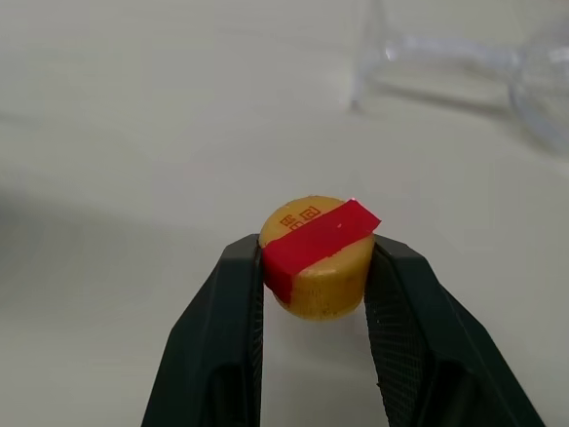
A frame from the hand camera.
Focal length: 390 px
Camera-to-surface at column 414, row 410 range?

6.6 centimeters

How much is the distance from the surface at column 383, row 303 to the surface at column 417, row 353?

1.6 centimeters

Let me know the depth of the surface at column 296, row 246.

8.6 centimeters

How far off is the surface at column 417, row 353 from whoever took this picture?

6.4 centimeters

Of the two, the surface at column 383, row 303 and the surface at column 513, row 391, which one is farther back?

The surface at column 383, row 303

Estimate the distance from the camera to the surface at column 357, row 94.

22.5 centimeters

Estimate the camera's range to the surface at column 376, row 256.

8.4 centimeters

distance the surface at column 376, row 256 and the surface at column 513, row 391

3.4 centimeters

